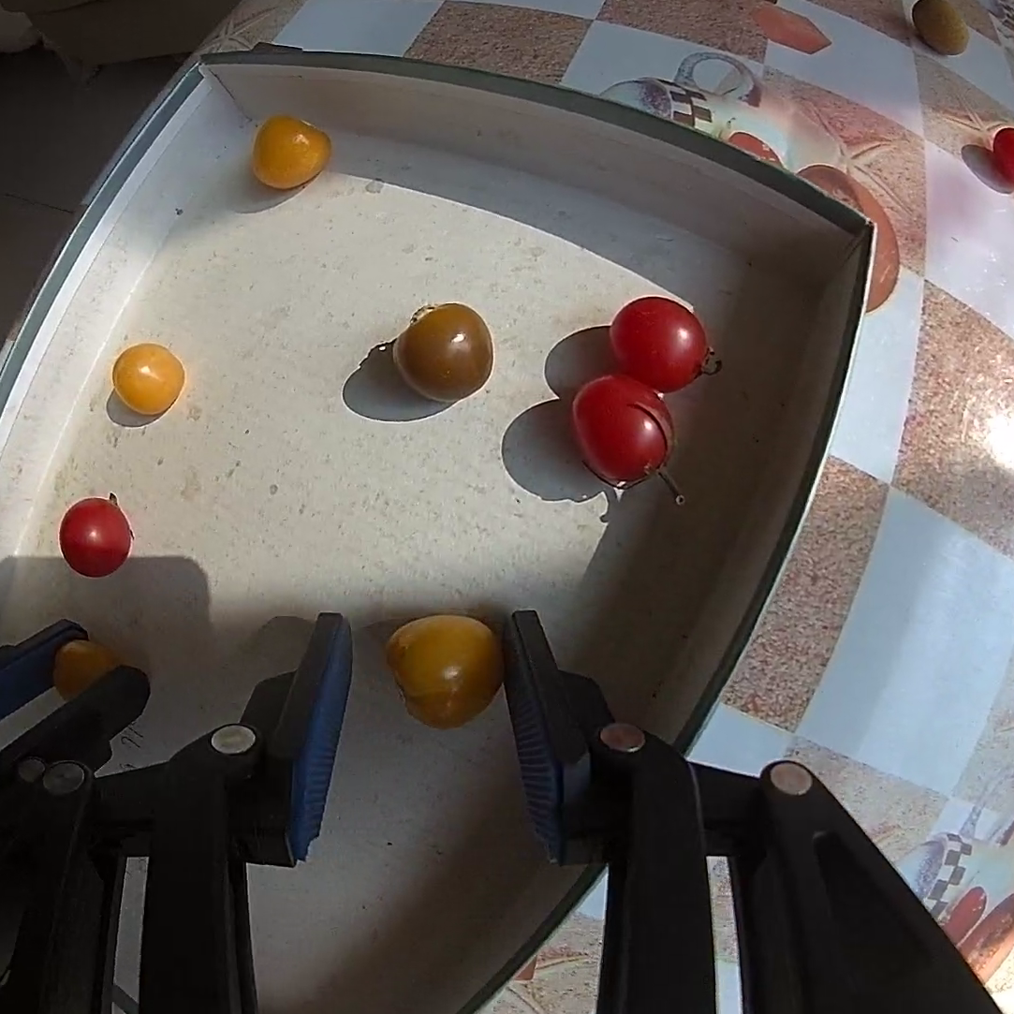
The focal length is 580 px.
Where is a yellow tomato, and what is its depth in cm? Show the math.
Position in the image: (446, 668)
Edge pixels: (400, 689), (500, 645)
Size in the image = sqrt((500 - 400)^2 + (689 - 645)^2) = 109 px
True size: about 2.2 cm
Distance = focal length * true size / size in the image = 580 * 2.2 / 109 = 11.7 cm
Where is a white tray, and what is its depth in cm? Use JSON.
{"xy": [533, 128], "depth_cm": 12.7}
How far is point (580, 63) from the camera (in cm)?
15.1
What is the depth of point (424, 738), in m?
0.129
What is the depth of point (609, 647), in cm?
12.2
